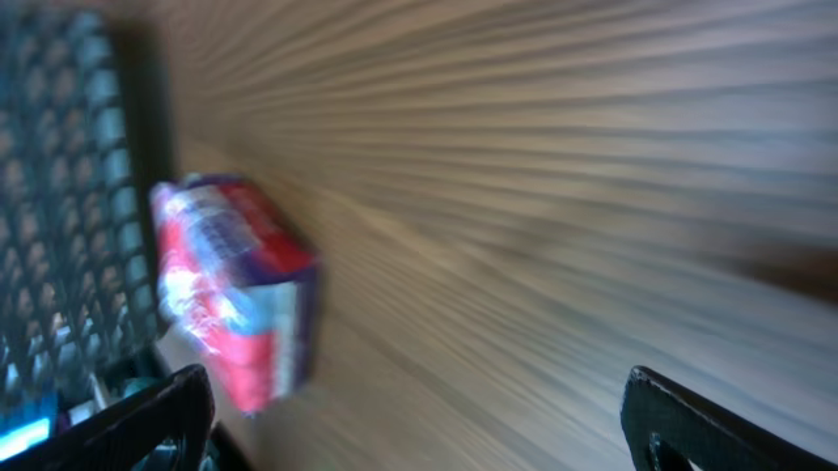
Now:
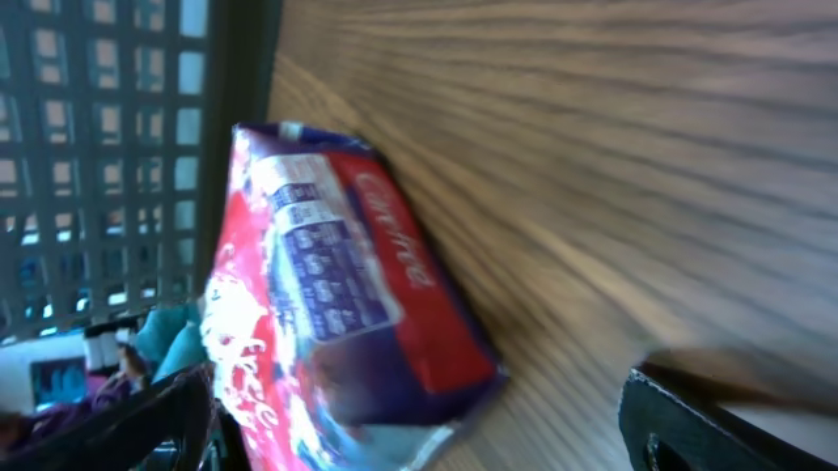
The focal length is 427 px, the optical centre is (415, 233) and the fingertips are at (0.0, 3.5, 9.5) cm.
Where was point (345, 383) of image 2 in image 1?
[238, 274]
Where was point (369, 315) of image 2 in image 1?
[247, 247]
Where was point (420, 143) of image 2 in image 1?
[274, 170]
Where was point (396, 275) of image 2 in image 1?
[258, 229]
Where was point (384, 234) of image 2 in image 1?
[251, 214]
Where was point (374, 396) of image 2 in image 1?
[254, 276]
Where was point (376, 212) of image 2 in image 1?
[246, 205]
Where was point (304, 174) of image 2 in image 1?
[203, 195]
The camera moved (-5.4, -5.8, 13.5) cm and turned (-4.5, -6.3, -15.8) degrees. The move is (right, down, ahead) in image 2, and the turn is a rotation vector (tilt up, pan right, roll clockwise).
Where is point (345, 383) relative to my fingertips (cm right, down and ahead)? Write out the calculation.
In image 1: (238, 274)
Lens distortion: small
With the camera's turn undone = (238, 274) rotated by (4.5, 6.3, 15.8) degrees = (291, 198)
Parallax in y = 198 - 383 = -185 px
Pixels from centre = 198 - 233 = -35 px
Depth = (focal length × move down - pixels from centre × move ahead) / parallax = (427 × (-5.8) - (-35) × 13.5) / (-185) = (-2476.6 - (-472.5)) / (-185) = -2004.1 / (-185) = 10.8 cm
Right of the camera = (x - centre x) × depth / focal length = (345 - 415) × 10.8 / 427 = -1.8 cm
Down from the camera = (y - centre y) × depth / focal length = (383 - 233) × 10.8 / 427 = 3.8 cm
Offset = (right, down, depth) - fingertips = (-1.8, 3.8, 10.8) - (0.0, 3.5, 9.5) = (-1.8, 0.3, 1.3) cm
Is that point where the fingertips would close? maybe
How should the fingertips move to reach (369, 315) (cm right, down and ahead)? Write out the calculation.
In image 1: (247, 247)
Lens distortion: small
With the camera's turn undone = (247, 247) rotated by (4.5, 6.3, 15.8) degrees = (305, 175)
Parallax in y = 175 - 315 = -140 px
Pixels from centre = 175 - 233 = -58 px
Depth = (focal length × move down - pixels from centre × move ahead) / parallax = (427 × (-5.8) - (-58) × 13.5) / (-140) = (-2476.6 - (-783)) / (-140) = -1693.6 / (-140) = 12.1 cm
Right of the camera = (x - centre x) × depth / focal length = (369 - 415) × 12.1 / 427 = -1.3 cm
Down from the camera = (y - centre y) × depth / focal length = (315 - 233) × 12.1 / 427 = 2.3 cm
Offset = (right, down, depth) - fingertips = (-1.3, 2.3, 12.1) - (0.0, 3.5, 9.5) = (-1.3, -1.2, 2.6) cm
Is that point where the fingertips would close? no
